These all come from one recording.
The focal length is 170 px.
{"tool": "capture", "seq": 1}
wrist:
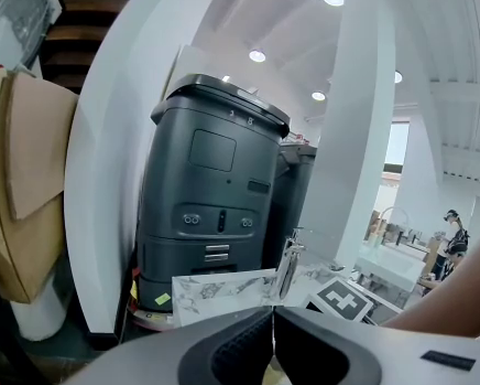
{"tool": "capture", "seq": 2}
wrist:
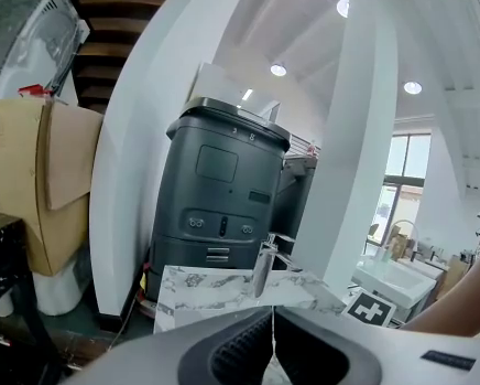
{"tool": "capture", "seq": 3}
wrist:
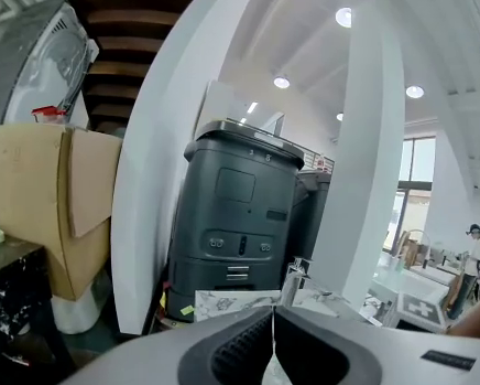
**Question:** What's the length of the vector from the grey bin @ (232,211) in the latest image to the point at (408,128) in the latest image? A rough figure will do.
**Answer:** about 6296mm

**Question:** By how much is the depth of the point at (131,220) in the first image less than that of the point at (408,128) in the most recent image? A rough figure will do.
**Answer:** 2575mm

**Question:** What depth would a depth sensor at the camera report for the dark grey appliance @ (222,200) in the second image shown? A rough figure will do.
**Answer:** about 702mm

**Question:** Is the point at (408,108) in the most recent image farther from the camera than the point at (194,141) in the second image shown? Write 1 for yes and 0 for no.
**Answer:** 1

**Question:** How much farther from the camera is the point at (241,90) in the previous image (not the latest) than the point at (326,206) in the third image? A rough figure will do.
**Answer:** 3690mm

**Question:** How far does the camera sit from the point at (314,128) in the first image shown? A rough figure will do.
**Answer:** about 4939mm

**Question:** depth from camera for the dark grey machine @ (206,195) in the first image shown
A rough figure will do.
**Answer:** about 606mm

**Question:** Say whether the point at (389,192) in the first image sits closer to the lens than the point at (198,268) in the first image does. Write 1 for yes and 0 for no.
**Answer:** 0

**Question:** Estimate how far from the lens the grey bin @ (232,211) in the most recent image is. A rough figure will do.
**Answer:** about 692mm

